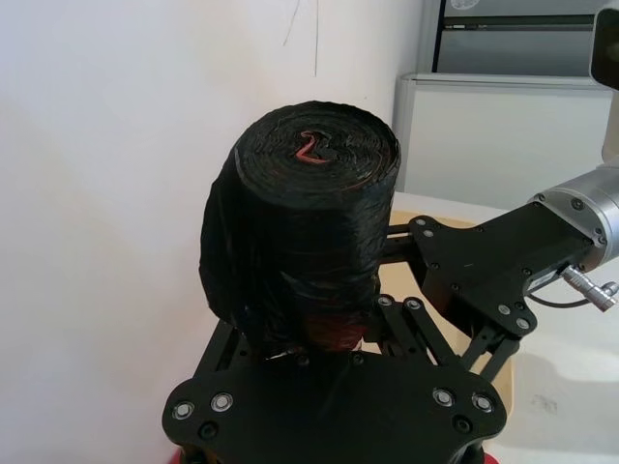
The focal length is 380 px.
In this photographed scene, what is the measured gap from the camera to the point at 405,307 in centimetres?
14.9

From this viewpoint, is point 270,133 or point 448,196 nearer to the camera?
point 270,133

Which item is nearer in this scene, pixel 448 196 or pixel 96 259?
pixel 96 259

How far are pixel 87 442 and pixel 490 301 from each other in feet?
0.83

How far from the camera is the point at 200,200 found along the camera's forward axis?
34.0cm

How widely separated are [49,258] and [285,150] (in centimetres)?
18.2

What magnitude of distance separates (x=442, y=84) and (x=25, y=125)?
1.28 meters

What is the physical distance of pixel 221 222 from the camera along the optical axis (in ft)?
0.31

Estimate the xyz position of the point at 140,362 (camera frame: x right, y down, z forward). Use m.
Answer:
(-0.124, 0.099, 0.276)

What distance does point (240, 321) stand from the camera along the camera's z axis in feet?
0.35

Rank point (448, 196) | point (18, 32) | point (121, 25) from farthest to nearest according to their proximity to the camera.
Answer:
point (448, 196)
point (121, 25)
point (18, 32)

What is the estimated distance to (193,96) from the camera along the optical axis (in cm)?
31.2

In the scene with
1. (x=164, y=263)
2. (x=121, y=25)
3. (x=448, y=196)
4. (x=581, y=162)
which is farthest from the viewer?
(x=448, y=196)

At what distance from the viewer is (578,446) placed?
460 millimetres

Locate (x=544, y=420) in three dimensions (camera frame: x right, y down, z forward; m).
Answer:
(0.299, 0.250, 0.484)

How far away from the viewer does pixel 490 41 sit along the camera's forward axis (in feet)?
5.22

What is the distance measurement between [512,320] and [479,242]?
54mm

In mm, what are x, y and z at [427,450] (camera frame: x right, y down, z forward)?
(28, 54, 91)

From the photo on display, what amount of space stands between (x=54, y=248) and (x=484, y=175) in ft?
4.27

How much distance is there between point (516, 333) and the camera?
0.17 meters

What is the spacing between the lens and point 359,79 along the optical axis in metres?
0.85

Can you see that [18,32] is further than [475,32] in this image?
No

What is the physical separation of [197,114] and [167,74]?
1.79 inches
